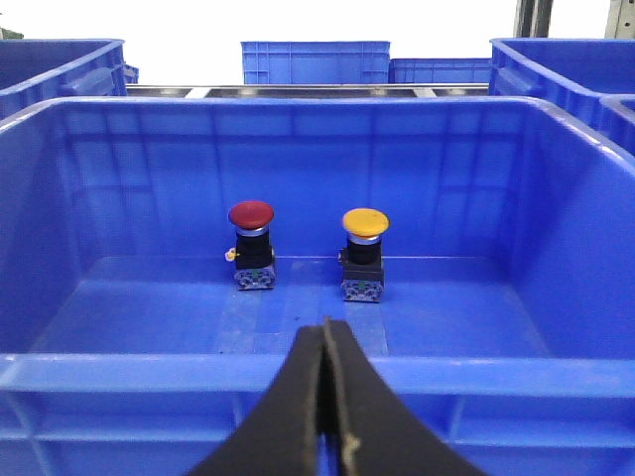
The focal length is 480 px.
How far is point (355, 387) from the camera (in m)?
0.084
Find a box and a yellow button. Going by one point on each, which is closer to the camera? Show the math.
Box: at (270, 61), depth ≈ 118.2 cm
Yellow button: at (362, 222), depth ≈ 39.0 cm
Depths: 39.0 < 118.2
Closer: yellow button
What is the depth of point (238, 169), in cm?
43.0
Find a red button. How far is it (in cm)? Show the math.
Pixel: (252, 213)
Opposite edges: (229, 215), (273, 215)
Size in the image = 273 − 229 = 44 px
Real size ≈ 3.6 cm
Depth = focal length × real size ÷ size in the image = 480 × 3.6 ÷ 44 = 39.3 cm
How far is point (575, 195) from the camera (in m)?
0.331
